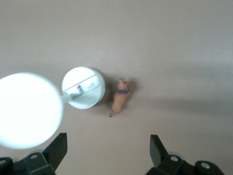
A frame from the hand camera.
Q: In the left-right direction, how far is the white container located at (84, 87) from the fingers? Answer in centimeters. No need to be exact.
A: Probably 8 cm to the left.
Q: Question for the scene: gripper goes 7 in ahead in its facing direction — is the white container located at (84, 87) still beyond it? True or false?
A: true
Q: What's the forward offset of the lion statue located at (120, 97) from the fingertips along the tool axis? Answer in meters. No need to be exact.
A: Estimated 0.18 m.
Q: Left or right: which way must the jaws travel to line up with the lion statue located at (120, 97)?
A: Should be right.
